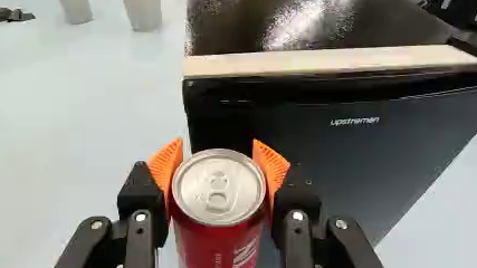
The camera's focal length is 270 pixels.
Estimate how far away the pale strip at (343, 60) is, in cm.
39.8
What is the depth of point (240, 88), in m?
0.354
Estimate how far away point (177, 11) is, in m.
2.556
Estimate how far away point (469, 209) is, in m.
1.054
